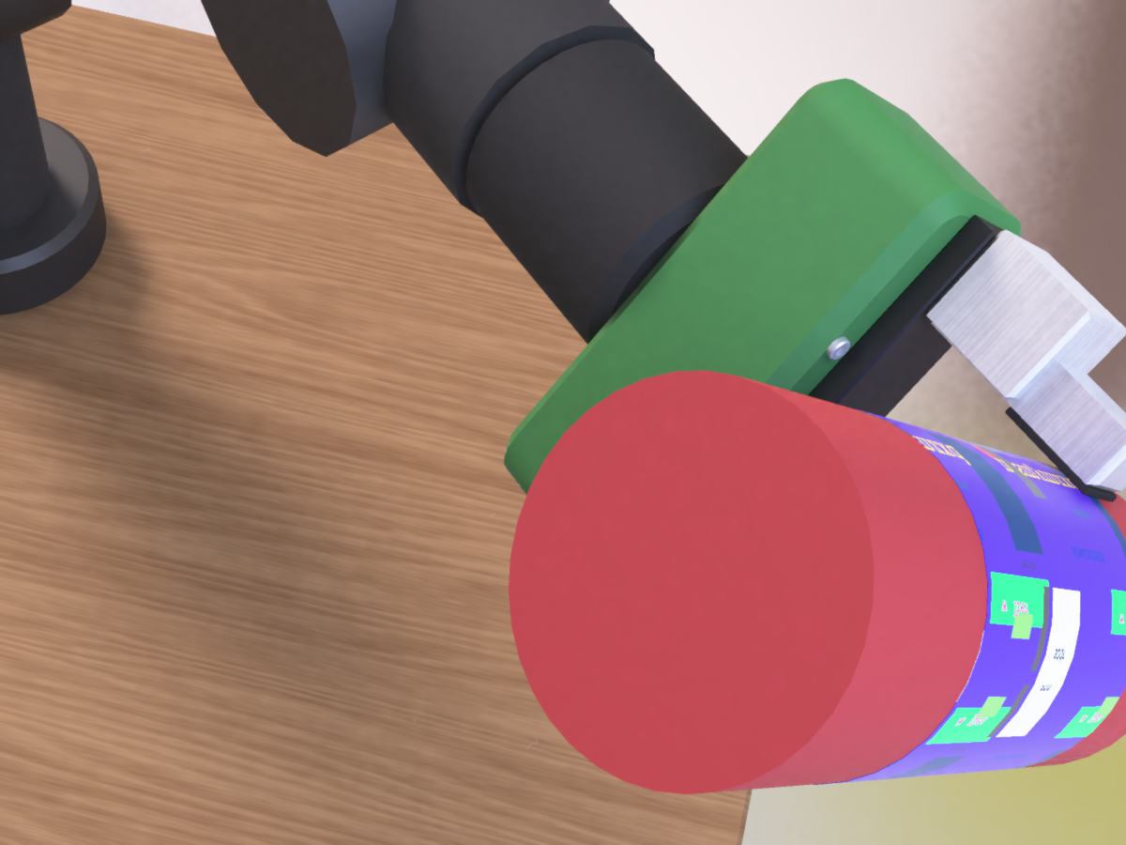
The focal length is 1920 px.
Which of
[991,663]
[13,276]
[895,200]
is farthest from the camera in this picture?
[13,276]

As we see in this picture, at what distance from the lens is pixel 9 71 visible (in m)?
0.760

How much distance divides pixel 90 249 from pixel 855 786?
3.064 feet

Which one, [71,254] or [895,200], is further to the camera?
[71,254]

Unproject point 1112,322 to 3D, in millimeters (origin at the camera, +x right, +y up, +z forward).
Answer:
(104, 19, 363)

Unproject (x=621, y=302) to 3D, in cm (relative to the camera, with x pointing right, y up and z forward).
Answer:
(1.2, 2.5, 40.0)

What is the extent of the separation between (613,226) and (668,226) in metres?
0.012

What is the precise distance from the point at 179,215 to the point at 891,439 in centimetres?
63.8

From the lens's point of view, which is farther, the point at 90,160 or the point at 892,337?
the point at 90,160

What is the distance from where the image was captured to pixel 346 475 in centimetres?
80.1

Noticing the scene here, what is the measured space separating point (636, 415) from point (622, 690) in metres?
0.040

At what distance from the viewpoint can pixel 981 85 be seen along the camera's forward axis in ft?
6.735

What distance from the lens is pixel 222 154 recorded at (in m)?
0.899

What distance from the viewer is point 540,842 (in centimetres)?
71.5

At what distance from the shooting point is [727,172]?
1.307ft

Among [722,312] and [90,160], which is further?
[90,160]

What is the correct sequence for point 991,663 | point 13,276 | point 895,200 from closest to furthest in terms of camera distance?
point 991,663 < point 895,200 < point 13,276

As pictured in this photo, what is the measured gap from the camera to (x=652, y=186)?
39.4 centimetres

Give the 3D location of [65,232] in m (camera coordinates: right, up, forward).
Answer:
(-0.213, 0.081, 0.821)

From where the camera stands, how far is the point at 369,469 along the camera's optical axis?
0.804 meters

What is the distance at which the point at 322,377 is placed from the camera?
0.829 m

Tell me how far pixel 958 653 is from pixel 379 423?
0.553m

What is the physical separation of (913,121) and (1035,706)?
0.136 m
